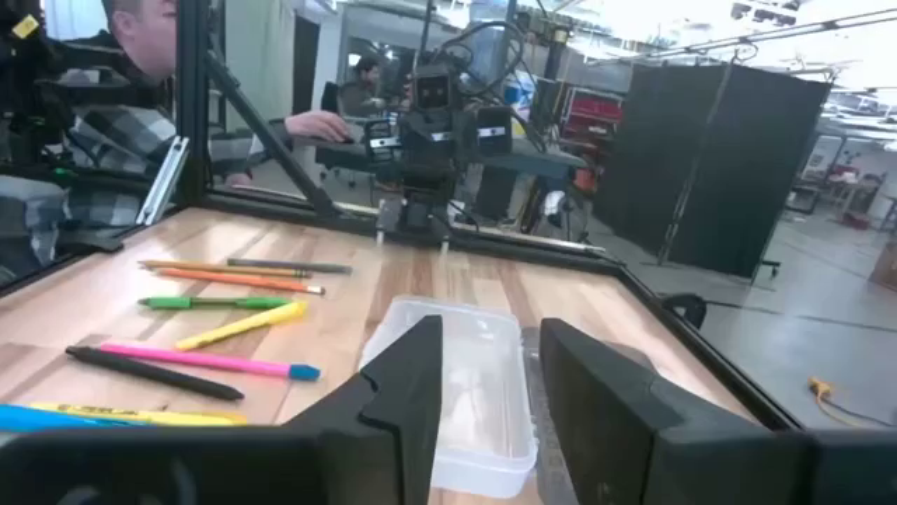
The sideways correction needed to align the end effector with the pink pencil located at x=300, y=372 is 134 mm left.
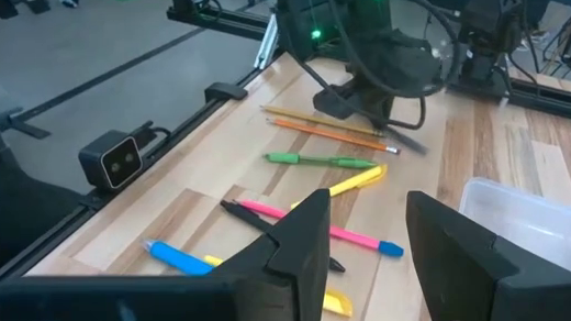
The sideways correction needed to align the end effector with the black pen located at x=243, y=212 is 105 mm left.
